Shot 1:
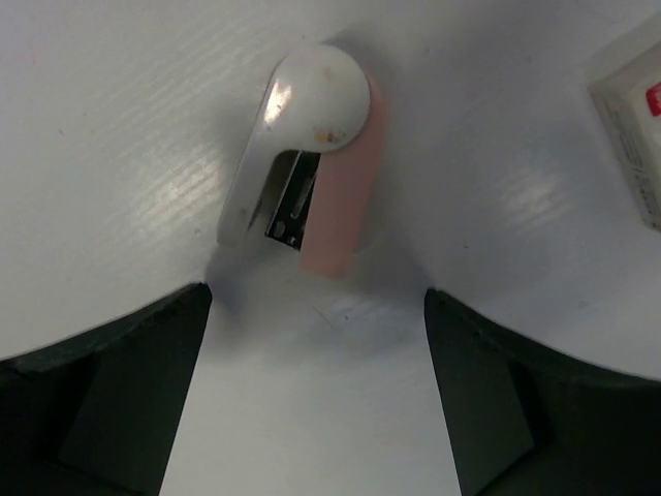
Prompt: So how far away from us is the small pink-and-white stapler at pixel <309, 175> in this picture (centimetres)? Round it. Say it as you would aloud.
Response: twelve centimetres

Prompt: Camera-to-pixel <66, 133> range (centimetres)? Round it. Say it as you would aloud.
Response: fourteen centimetres

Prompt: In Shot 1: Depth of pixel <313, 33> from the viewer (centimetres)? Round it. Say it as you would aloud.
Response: twelve centimetres

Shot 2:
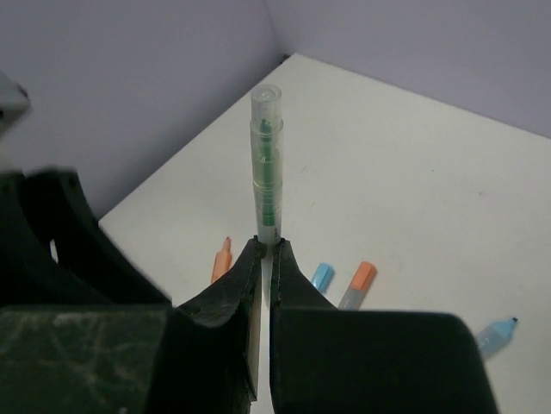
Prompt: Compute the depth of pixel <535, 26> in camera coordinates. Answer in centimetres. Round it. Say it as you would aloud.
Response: forty-four centimetres

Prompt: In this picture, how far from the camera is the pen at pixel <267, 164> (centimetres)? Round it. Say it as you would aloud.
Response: eleven centimetres

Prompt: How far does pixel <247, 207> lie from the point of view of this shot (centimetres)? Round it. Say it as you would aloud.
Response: sixty-four centimetres

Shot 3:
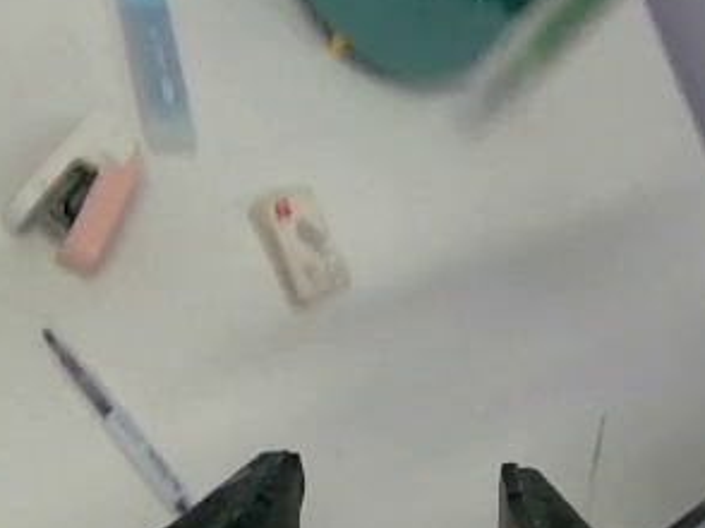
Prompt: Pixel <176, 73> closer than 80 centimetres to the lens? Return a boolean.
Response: true

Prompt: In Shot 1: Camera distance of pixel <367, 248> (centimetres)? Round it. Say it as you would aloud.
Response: fifteen centimetres

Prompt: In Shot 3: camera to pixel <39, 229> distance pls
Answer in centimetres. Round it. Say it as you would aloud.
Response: forty-three centimetres

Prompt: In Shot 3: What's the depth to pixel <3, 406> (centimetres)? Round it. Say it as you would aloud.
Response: forty centimetres

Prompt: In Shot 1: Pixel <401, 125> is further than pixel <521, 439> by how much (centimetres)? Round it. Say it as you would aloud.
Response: five centimetres

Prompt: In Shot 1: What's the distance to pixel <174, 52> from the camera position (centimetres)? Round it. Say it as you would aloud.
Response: twelve centimetres

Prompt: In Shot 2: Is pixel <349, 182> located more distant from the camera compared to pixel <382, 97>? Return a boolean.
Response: false

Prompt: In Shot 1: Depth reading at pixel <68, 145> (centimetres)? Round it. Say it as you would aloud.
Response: fourteen centimetres

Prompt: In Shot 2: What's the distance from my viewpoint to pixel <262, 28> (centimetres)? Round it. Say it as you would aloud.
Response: eighty-five centimetres

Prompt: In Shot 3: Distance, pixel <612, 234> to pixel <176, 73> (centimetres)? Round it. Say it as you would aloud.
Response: thirty-one centimetres

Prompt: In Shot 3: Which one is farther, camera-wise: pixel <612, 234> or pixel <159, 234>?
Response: pixel <612, 234>

